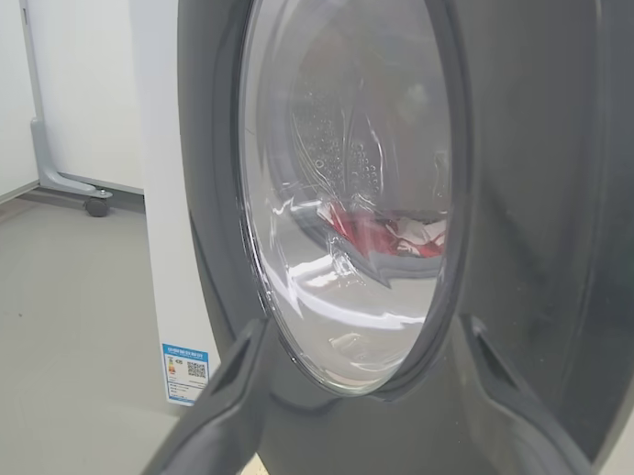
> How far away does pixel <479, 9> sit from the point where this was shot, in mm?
That's 117 mm.
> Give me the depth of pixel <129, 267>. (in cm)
Somewhere near 104.6 cm.
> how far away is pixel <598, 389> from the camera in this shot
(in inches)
It's 4.0 in away.
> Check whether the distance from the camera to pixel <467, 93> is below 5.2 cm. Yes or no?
no
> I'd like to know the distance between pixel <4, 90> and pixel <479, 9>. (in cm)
About 123.5 cm.
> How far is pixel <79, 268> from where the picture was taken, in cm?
It's roughly 101.3 cm from the lens.
